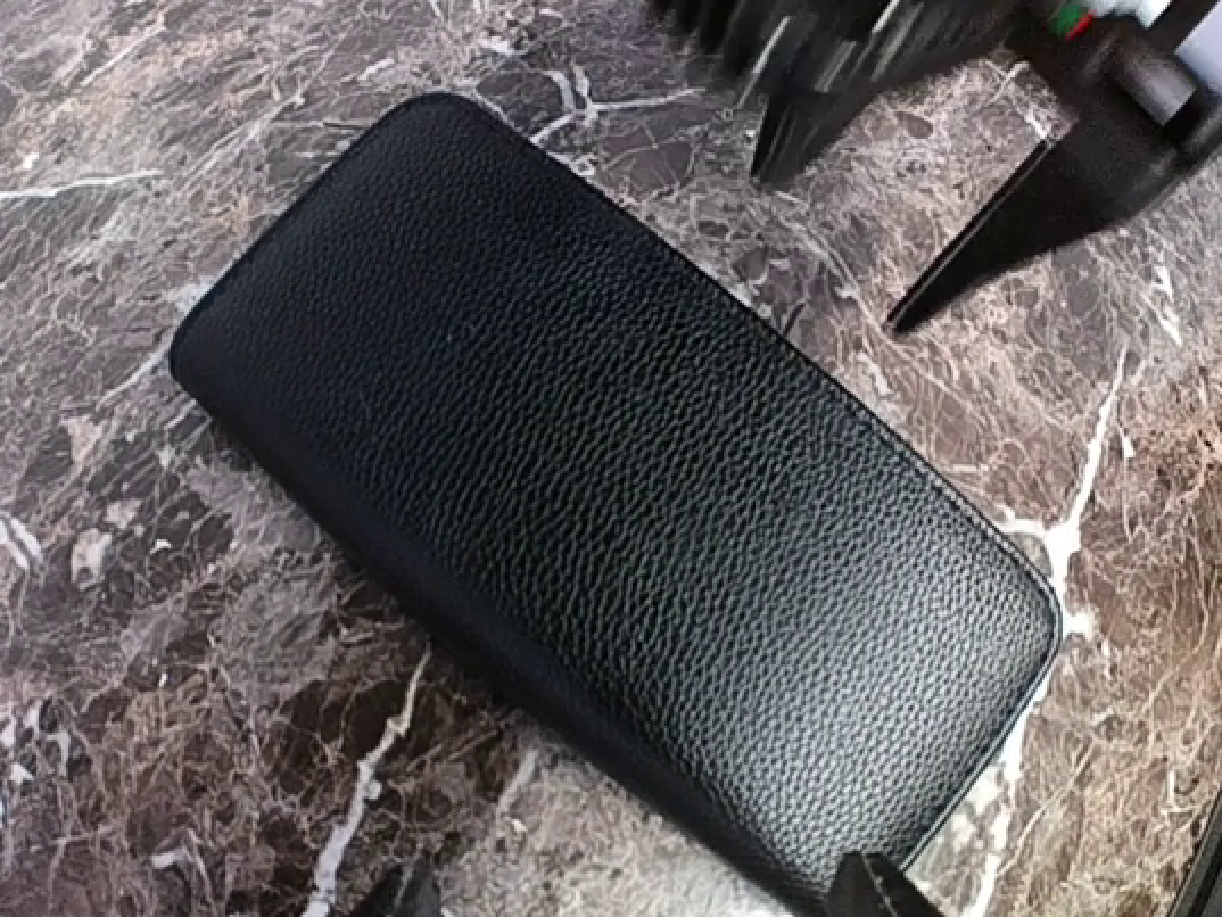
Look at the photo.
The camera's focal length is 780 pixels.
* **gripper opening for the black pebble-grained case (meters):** 0.100
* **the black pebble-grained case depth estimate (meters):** 0.165
